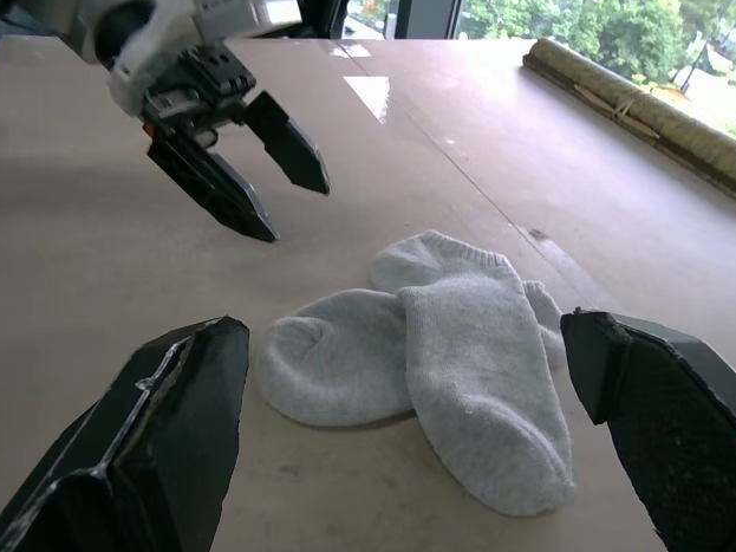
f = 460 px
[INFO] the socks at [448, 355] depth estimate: 239 millimeters.
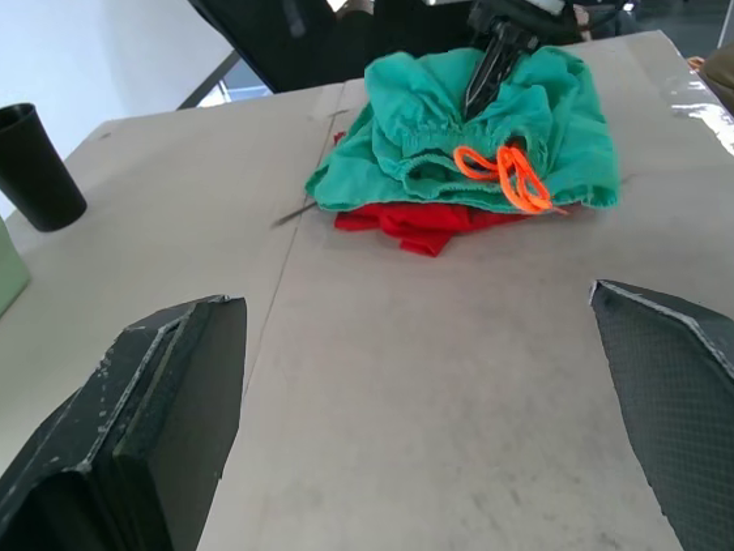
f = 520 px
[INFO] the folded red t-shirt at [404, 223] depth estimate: 418 millimeters.
